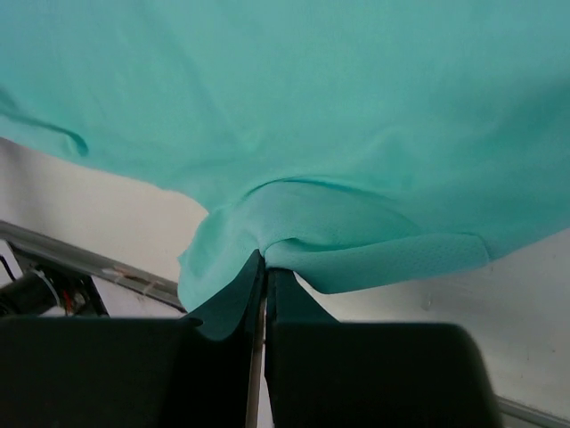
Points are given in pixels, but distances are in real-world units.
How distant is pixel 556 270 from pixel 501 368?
0.244ft

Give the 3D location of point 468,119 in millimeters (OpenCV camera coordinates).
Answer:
(81, -44, 153)

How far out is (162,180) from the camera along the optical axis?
284mm

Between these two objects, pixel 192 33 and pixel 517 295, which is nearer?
pixel 517 295

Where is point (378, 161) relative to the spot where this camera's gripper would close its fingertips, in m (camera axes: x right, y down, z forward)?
(0.053, -0.046, 0.028)

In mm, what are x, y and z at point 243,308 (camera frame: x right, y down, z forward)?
(-10, 22, 85)

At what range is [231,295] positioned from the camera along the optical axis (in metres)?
0.094

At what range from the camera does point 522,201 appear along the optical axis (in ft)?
0.500

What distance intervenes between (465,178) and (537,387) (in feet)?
0.443

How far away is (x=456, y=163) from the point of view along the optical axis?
0.525ft

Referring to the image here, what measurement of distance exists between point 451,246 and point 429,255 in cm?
1.1

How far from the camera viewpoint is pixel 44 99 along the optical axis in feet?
1.046

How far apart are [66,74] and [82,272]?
0.264 metres

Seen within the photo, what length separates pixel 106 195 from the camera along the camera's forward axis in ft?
1.147

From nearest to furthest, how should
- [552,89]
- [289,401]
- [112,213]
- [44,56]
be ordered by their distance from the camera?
[289,401] < [552,89] < [44,56] < [112,213]

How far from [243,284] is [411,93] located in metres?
0.121

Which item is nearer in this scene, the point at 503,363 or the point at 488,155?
the point at 488,155

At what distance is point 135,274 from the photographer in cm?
39.0

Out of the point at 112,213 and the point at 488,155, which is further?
the point at 112,213

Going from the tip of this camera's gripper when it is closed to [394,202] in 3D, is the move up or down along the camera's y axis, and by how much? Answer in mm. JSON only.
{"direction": "up", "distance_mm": 25}

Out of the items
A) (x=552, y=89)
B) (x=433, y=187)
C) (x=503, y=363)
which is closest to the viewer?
(x=552, y=89)

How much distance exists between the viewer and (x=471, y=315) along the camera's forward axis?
0.199m

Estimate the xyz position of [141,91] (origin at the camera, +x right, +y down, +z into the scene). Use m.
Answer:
(-0.106, -0.094, 0.255)

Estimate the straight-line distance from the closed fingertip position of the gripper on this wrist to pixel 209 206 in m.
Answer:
0.122

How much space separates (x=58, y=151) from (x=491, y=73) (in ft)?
1.163

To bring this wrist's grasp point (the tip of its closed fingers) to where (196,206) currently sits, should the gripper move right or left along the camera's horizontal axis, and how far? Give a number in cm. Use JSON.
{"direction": "left", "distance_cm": 6.6}

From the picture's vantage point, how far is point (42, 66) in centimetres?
30.1
